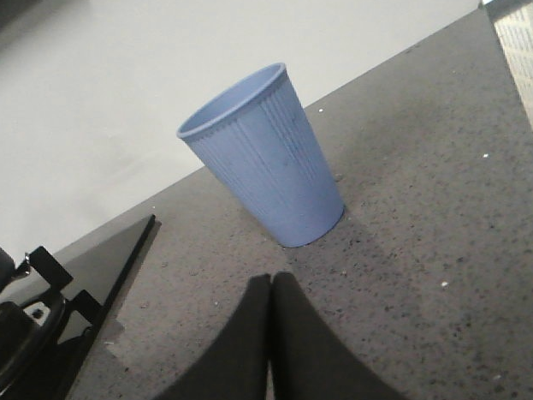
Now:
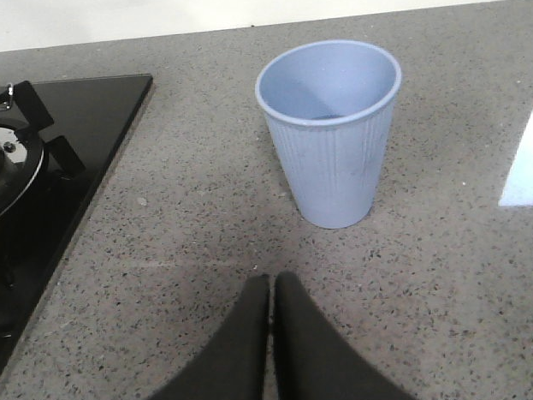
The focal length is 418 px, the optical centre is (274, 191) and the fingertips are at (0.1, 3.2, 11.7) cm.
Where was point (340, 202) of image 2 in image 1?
[294, 202]
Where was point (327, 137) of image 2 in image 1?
[234, 130]
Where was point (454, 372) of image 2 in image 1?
[458, 299]
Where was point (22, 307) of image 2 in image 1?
out of view
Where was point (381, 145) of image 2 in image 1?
[300, 129]
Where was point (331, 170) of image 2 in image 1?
[262, 167]
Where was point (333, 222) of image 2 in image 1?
[307, 233]
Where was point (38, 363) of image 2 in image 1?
out of view
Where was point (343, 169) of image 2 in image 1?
[272, 161]
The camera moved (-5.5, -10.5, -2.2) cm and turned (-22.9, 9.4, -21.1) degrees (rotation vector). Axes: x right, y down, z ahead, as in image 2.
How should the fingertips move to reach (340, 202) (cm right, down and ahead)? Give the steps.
Match in image 1: (294, 202)
Lens distortion: small
With the camera's turn undone = (294, 202) rotated by (22.9, -9.4, 21.1) degrees = (252, 24)
Parallax in y = 24 - 202 = -178 px
Pixels from centre = 24 - 191 = -167 px
Depth = (focal length * move down - pixels from centre * move ahead) / parallax = (418 * (-10.5) - (-167) * (-2.2)) / (-178) = (-4389 - 367.4) / (-178) = -4756.4 / (-178) = 26.7 cm
Right of the camera = (x - centre x) * depth / focal length = (340 - 274) * 26.7 / 418 = 4.2 cm
Down from the camera = (y - centre y) * depth / focal length = (202 - 191) * 26.7 / 418 = 0.7 cm
Offset = (right, down, depth) - fingertips = (4.2, 0.7, 26.7) - (0.1, 3.2, 11.7) = (4.1, -2.5, 15.0) cm
Would the fingertips close on that exact spot? no
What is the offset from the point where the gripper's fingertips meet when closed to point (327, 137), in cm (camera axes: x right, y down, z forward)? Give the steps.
Match in image 1: (234, 130)
Lens distortion: small
With the camera's turn undone = (234, 130) rotated by (22.9, -9.4, 21.1) degrees = (216, -90)
Parallax in y = -90 - 137 = -227 px
Pixels from centre = -90 - 191 = -281 px
Depth = (focal length * move down - pixels from centre * move ahead) / parallax = (418 * (-10.5) - (-281) * (-2.2)) / (-227) = (-4389 - 618.2) / (-227) = -5007.2 / (-227) = 22.1 cm
Right of the camera = (x - centre x) * depth / focal length = (327 - 274) * 22.1 / 418 = 2.8 cm
Down from the camera = (y - centre y) * depth / focal length = (137 - 191) * 22.1 / 418 = -2.9 cm
Offset = (right, down, depth) - fingertips = (2.8, -2.9, 22.1) - (0.1, 3.2, 11.7) = (2.7, -6.1, 10.4) cm
Would the fingertips close on that exact spot? no
